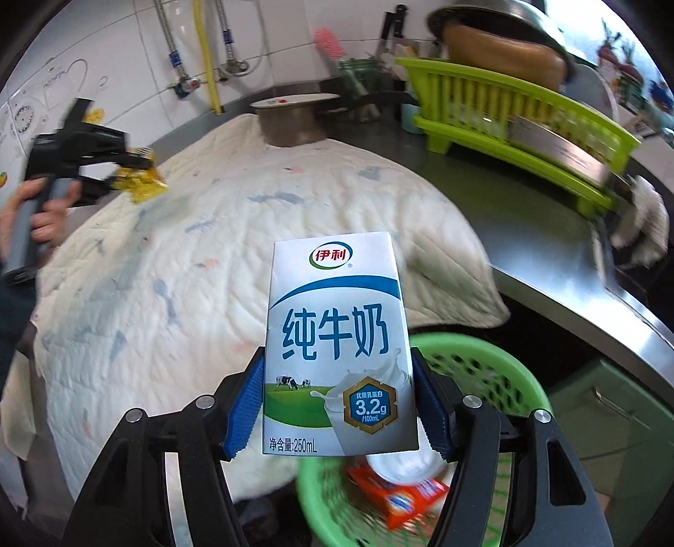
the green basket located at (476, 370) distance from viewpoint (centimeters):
26.5
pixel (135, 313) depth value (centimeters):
24.9
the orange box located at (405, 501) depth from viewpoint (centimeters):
20.6
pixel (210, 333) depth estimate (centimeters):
21.9
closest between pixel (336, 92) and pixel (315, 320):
pixel (315, 320)
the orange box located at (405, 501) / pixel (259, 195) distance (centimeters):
44.6
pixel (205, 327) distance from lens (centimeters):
22.4
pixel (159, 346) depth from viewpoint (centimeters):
21.7
